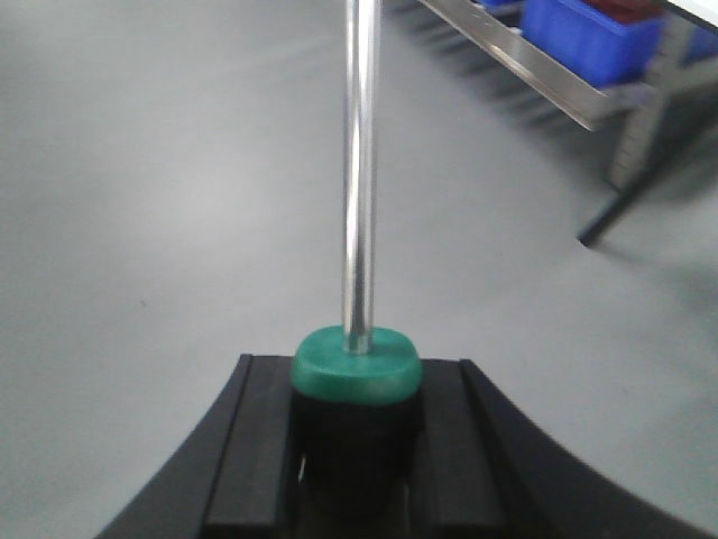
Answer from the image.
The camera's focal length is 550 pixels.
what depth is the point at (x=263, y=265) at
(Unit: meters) roughly 1.519 m
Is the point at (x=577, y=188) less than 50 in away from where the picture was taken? nope
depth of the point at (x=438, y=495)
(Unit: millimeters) roughly 81 mm
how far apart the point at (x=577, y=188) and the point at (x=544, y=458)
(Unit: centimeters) roughly 164.7 cm
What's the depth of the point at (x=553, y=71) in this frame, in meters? roughly 1.413 m
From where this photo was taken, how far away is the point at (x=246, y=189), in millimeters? roughly 1707 mm
